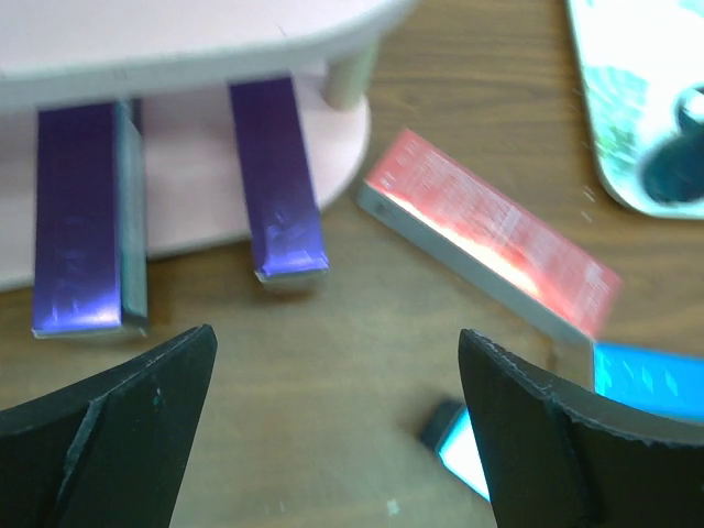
- Camera distance of point (239, 228)? Give it in centimeters. No need to be exact. Tell me briefly.
- About 28 cm.
- Camera distance of point (453, 150)? Give it in centimeters. No need to be exact. Tell me briefly.
- About 36 cm.
- Camera distance of point (619, 48)? Give it in centimeters. No need to be exact. Tell me briefly.
- About 41 cm.
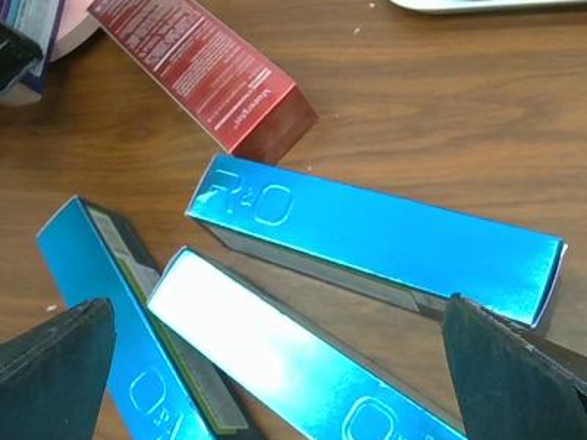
- Camera distance of point (480, 140)? Give it in centimeters. No need to be exact. Tell me briefly.
- About 32 cm.
- Camera distance of point (451, 408)? Give it in centimeters. No need to be exact. Tell me briefly.
- About 28 cm.
- Camera distance of point (482, 405)? Give it in centimeters. No need to be exact. Tell me briefly.
- About 12 cm.
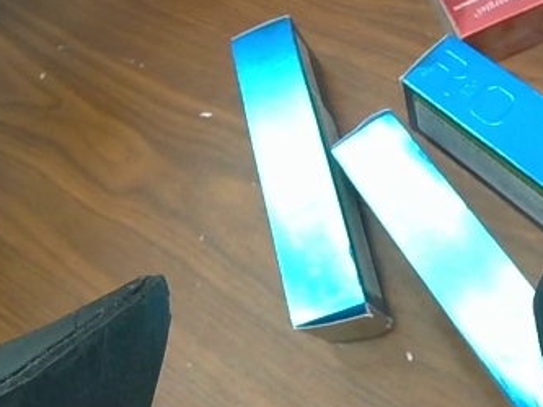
- Camera distance of point (22, 233)? Give it in centimeters. No need to be exact. Tell me briefly.
- About 47 cm.
- Camera distance of point (331, 192)? Give it in centimeters. No need to be exact. Tell me briefly.
- About 34 cm.
- Camera distance of point (442, 140)? Give it in centimeters. No need to be exact. Tell me briefly.
- About 36 cm.
